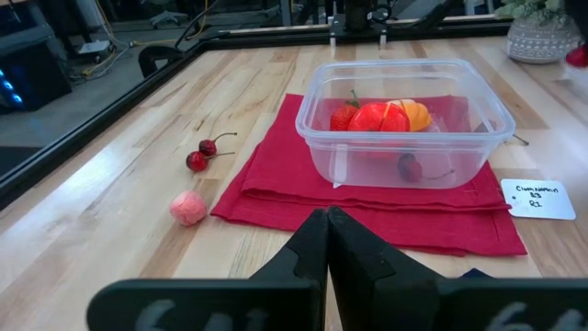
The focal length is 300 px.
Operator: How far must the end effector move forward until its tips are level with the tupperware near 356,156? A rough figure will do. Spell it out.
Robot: fifteen centimetres
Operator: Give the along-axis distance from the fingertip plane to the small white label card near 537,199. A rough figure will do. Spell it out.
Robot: fourteen centimetres
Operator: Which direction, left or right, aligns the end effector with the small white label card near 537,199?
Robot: right
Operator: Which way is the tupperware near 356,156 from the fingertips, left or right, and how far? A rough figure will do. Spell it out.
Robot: right: four centimetres
